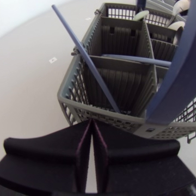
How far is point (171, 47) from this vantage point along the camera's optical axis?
0.16 meters

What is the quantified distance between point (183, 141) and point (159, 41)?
17.9cm

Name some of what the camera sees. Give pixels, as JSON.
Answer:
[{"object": "thin blue rod", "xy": [88, 65]}]

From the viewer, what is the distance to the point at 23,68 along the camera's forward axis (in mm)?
269

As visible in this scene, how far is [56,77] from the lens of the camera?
0.817 feet

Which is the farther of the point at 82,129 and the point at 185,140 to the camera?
the point at 185,140

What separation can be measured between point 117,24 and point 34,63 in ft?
0.72

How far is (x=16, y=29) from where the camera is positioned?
402 millimetres

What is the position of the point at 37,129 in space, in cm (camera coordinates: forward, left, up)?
(19.5, 10.5, -5.7)

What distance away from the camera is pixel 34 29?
37.5cm

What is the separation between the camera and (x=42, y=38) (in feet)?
1.09

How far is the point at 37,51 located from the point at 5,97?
0.16 metres

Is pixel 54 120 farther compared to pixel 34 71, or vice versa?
pixel 34 71

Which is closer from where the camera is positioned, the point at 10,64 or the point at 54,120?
the point at 54,120

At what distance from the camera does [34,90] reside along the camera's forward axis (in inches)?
9.28

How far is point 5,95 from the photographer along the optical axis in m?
0.23

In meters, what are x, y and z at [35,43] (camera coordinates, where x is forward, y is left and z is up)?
(0.322, 0.194, 0.168)

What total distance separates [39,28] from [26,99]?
31.4 cm
